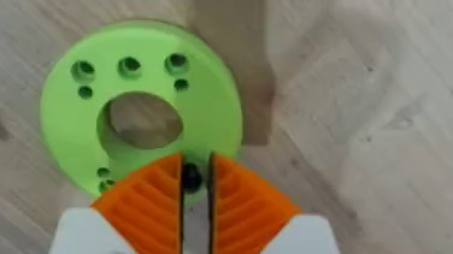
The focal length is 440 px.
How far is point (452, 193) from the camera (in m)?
0.224
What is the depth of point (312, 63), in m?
0.194
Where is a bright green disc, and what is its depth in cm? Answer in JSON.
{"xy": [141, 55], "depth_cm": 19.3}
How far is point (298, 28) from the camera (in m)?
0.187
